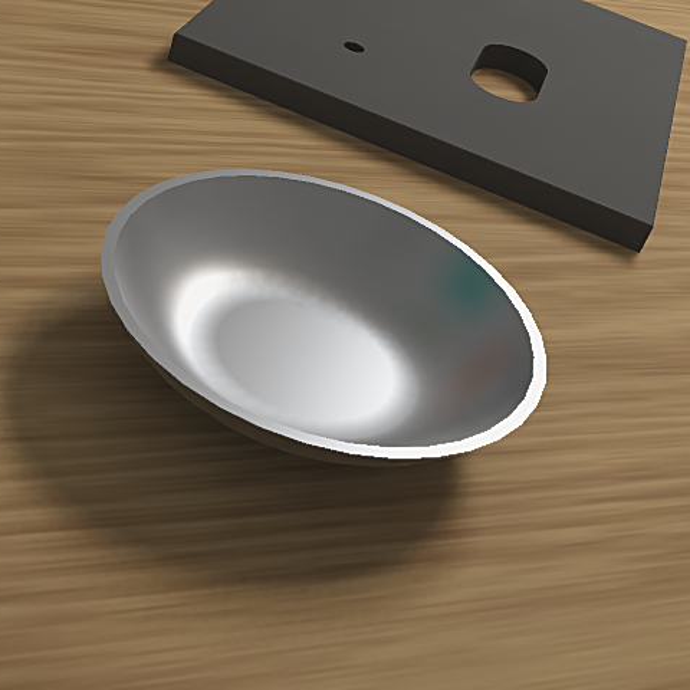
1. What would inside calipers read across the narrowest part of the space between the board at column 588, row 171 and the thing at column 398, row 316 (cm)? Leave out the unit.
7
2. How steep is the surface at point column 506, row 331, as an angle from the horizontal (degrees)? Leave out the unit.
56
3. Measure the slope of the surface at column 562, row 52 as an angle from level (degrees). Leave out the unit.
0
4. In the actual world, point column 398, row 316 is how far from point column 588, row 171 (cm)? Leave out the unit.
12
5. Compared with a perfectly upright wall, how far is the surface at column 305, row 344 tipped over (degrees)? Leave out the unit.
90
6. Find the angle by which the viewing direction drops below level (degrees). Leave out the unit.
35
